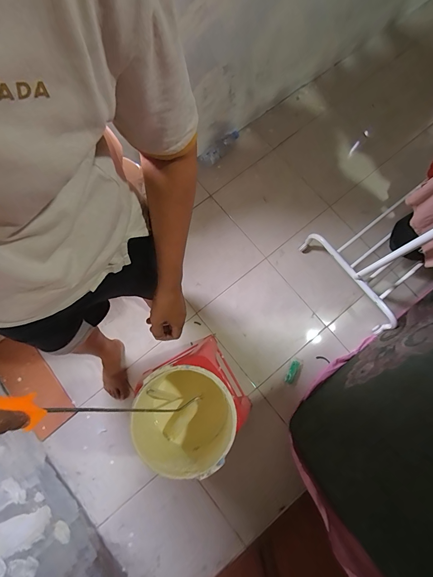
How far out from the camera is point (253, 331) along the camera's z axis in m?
1.27

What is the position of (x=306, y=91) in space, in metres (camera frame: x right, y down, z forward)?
(0.464, -1.010, 1.513)

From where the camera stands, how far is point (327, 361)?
1234 millimetres

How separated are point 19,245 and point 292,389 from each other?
3.787 ft

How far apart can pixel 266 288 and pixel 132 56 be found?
1.15m

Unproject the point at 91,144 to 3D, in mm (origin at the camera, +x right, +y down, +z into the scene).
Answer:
(-100, -115, 234)

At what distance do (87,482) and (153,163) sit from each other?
4.038 ft

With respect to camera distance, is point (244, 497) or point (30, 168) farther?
point (244, 497)

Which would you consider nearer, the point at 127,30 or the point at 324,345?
the point at 127,30

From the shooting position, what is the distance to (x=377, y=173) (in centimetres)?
148.0

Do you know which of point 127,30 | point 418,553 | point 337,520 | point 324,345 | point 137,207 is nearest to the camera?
point 127,30

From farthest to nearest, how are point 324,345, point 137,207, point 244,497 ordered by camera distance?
point 324,345, point 244,497, point 137,207

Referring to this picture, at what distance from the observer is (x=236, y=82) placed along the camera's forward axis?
3.988 feet

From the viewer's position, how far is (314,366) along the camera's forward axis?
4.042ft

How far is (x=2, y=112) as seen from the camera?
181 millimetres

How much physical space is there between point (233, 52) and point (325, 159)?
2.200ft

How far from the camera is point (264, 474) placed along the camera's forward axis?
1126 mm

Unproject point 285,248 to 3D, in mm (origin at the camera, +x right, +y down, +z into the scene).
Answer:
(316, -181, 1348)

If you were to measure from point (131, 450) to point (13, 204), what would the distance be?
1196 millimetres

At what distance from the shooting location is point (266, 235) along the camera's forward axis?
54.09 inches

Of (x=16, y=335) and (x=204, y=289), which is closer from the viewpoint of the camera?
(x=16, y=335)

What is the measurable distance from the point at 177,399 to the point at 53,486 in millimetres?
742

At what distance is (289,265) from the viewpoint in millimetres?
1337
